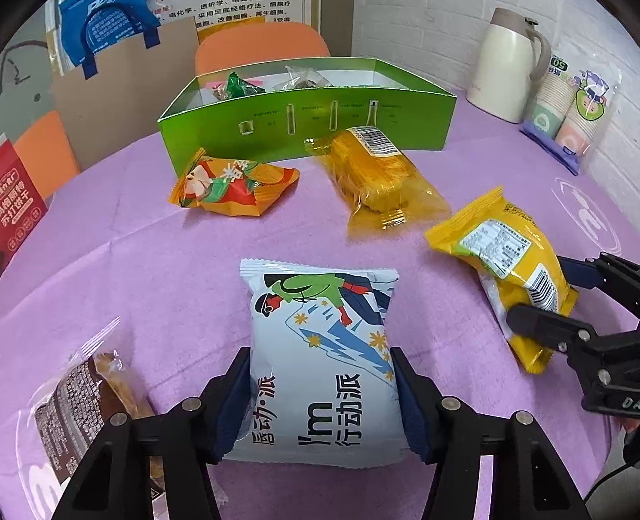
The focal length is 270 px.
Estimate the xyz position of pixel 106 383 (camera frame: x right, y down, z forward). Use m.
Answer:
(-0.099, 0.053, 0.082)

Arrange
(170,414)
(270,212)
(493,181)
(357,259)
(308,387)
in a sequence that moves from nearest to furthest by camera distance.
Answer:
1. (170,414)
2. (308,387)
3. (357,259)
4. (270,212)
5. (493,181)

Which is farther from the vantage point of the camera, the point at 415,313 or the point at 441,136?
the point at 441,136

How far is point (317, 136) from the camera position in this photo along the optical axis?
221 mm

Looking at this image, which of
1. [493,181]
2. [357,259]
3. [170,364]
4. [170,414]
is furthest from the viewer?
[493,181]

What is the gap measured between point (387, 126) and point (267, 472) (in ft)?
0.905

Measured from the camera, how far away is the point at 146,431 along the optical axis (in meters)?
0.057

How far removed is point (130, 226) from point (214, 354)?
150 millimetres

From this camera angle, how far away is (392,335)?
0.130 m

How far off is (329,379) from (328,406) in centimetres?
1.0

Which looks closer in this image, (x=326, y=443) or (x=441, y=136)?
(x=326, y=443)

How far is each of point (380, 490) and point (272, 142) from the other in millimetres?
254

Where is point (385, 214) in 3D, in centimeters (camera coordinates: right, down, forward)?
(4.1, -2.9, 16.2)

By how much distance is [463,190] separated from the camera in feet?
0.698

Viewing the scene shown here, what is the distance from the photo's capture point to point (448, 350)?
0.123m

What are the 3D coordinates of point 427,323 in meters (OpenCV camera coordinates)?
(0.059, 0.034, 0.133)

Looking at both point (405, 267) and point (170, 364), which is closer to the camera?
point (170, 364)

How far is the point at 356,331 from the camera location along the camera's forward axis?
0.331ft

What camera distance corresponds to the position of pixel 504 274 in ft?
0.372

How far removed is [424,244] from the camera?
170mm

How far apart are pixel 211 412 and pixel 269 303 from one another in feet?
0.175

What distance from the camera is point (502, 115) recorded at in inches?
15.15

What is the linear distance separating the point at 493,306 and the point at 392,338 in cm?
6.9
